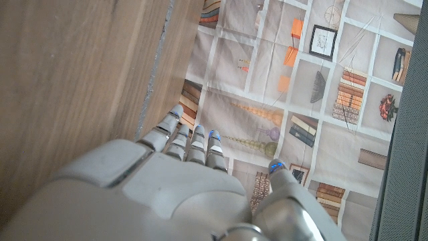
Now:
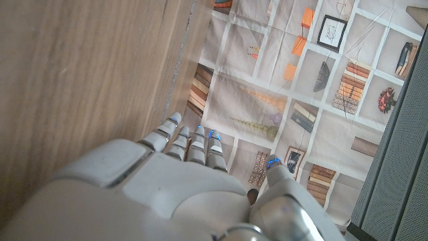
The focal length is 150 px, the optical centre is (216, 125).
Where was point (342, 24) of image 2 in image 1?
[332, 33]
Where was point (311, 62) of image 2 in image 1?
[305, 72]
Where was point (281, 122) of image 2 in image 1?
[279, 137]
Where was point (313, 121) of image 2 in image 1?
[313, 134]
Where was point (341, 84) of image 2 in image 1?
[339, 93]
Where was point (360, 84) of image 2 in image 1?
[359, 92]
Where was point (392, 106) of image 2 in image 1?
[395, 113]
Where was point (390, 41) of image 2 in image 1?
[383, 47]
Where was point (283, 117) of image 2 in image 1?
[281, 132]
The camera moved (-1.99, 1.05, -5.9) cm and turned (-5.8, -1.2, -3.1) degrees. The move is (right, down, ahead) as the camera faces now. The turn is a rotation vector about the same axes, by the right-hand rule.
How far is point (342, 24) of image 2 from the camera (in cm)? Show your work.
In image 1: (332, 33)
Lens distortion: small, but non-square pixels can throw off triangulation
Estimated depth ≈ 57.2 cm
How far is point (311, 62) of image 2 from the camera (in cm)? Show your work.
In image 1: (305, 72)
Lens distortion: small, but non-square pixels can throw off triangulation
Estimated depth ≈ 58.3 cm
